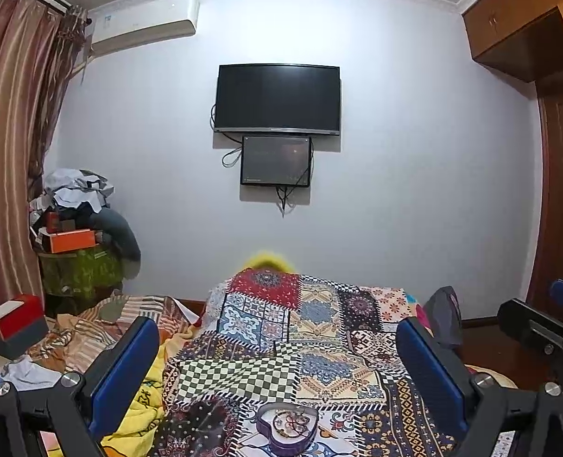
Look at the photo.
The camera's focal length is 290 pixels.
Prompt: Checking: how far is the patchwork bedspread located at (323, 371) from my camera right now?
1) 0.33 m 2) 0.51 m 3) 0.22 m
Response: 2

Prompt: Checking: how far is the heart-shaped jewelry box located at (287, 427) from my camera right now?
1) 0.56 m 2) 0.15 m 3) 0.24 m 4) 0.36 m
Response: 4

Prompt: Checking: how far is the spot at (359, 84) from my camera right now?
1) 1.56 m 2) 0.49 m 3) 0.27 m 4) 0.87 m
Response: 1

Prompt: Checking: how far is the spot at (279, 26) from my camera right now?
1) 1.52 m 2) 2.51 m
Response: 1

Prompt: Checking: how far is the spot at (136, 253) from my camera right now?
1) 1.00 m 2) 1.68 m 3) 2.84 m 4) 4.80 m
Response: 2

